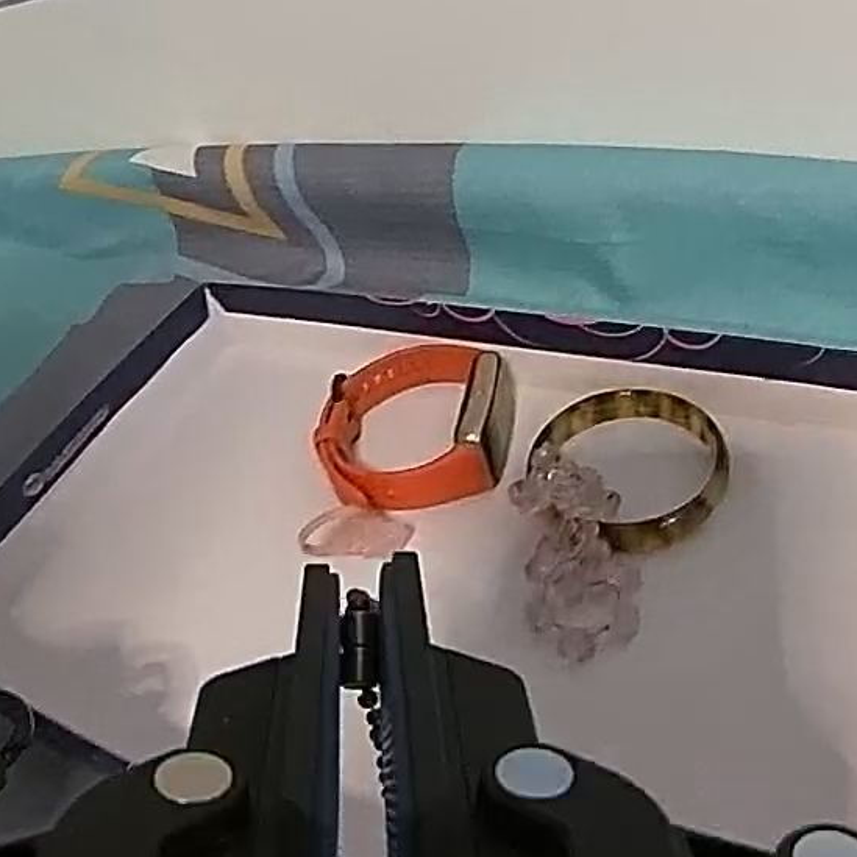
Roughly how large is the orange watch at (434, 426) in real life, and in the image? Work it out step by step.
True size: about 6.4 cm
Endpoints: (317, 426), (511, 426)
Size in the image = 511 - 317 = 194 px
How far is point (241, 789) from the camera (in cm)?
7.6
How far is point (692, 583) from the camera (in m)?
0.246
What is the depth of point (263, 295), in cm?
37.3
